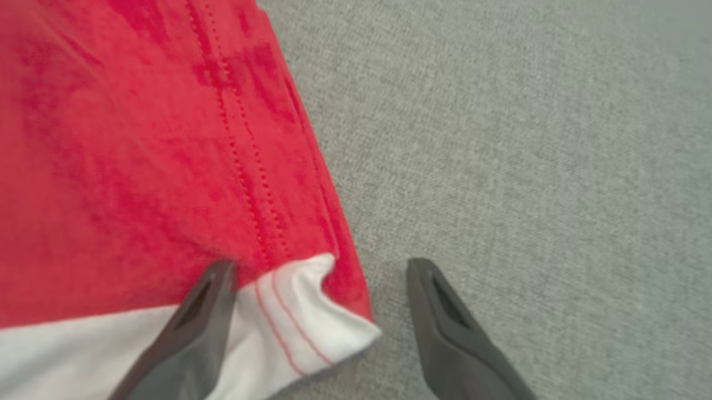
Query: Compute the depth of the spot at pixel (653, 398) in camera coordinates. In metres, please.
Result: 0.114 m
Query: I'd like the distance from the camera to the spot at pixel (515, 136). In metres, please.
Result: 0.143 m
Query: depth of the spot at pixel (205, 41)
In metres, please.
Result: 0.120 m
Query: From the camera, how far is the spot at pixel (349, 178)? In metres, please.
Result: 0.114 m
Query: How far does the camera sit from the spot at pixel (319, 190)? In metres, please.
Result: 0.108 m
